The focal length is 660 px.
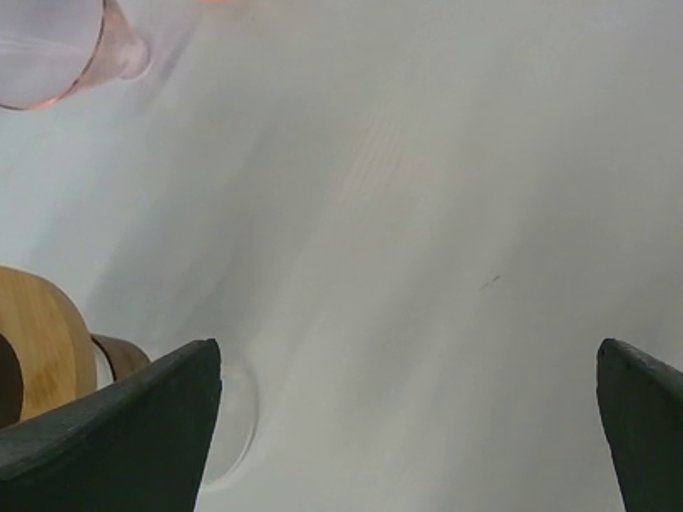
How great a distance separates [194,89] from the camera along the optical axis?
18.45 inches

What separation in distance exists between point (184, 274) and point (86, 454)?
0.342 m

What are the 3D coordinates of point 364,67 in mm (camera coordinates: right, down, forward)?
(15, -118, 414)

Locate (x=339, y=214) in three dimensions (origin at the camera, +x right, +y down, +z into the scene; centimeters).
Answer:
(0.0, -2.5, 39.2)

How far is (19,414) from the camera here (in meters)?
0.260

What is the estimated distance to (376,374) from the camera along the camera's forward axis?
35.4 centimetres

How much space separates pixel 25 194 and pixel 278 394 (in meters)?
0.269

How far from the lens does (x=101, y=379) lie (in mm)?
275

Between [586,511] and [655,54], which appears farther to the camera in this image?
[655,54]

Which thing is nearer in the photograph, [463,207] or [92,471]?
[92,471]

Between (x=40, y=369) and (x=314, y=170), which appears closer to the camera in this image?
(x=40, y=369)

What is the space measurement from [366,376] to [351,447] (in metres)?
0.039

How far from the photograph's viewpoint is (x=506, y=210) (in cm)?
34.8

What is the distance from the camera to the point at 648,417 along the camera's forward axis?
111 millimetres

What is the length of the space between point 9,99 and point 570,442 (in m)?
0.389

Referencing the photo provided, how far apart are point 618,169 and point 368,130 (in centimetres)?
14.9

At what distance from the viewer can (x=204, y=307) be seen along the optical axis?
41.4 centimetres

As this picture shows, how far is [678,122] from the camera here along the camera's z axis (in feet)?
1.057

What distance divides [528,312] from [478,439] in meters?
0.069

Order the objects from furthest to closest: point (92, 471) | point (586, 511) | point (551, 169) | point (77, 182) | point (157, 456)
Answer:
1. point (77, 182)
2. point (551, 169)
3. point (586, 511)
4. point (157, 456)
5. point (92, 471)

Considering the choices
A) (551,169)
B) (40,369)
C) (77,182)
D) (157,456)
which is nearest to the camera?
(157,456)

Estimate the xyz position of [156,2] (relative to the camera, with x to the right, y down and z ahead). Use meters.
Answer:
(-0.137, -0.189, 0.509)

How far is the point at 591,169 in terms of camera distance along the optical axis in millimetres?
335
